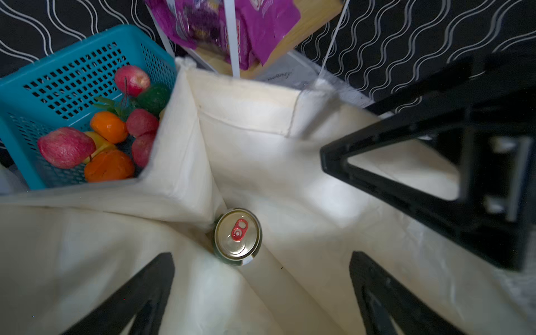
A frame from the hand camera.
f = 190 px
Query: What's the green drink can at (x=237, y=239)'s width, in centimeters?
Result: 5.9 cm.
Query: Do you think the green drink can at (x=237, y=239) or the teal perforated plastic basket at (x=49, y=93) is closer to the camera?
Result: The green drink can.
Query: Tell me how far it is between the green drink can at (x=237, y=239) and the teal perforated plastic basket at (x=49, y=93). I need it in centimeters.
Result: 43.6 cm.
